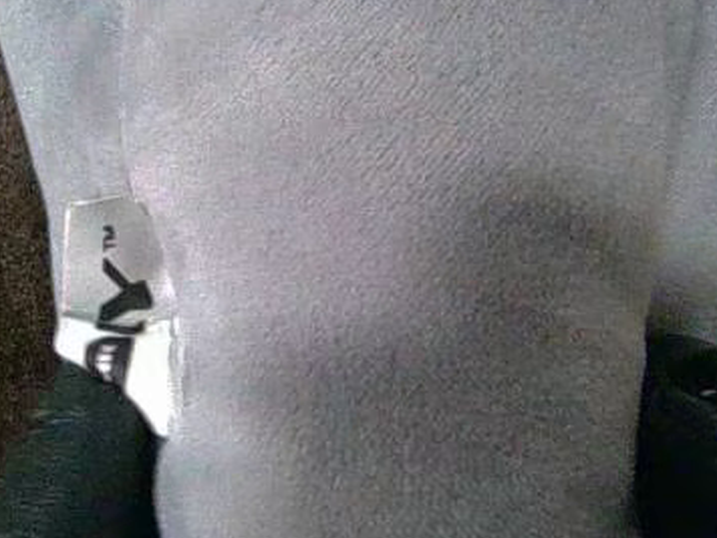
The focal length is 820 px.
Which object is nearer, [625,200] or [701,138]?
[625,200]

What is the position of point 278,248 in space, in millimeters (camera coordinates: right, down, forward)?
(-7, -2, 71)

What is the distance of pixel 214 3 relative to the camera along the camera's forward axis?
0.256ft

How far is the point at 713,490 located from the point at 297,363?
0.124 ft

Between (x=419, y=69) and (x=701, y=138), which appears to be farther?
(x=701, y=138)

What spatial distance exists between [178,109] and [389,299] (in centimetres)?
2.8

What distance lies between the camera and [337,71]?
72 mm

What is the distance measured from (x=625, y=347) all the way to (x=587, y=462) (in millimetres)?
12

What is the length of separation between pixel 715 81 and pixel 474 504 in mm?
71

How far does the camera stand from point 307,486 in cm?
6.6

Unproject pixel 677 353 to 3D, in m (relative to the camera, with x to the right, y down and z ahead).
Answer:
(0.032, 0.009, 0.084)

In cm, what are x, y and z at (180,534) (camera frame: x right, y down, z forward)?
(-1.6, 2.4, 7.1)

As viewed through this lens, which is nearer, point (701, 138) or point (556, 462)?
point (556, 462)

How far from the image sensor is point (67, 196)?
98 mm

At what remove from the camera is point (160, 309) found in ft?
0.270

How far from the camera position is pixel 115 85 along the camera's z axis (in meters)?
0.096

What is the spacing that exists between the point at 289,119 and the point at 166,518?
3.7 centimetres

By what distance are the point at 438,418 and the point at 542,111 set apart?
2.8 centimetres

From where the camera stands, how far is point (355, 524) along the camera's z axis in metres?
0.066

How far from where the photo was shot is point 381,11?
0.236 feet

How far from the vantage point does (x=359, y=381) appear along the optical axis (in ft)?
0.219
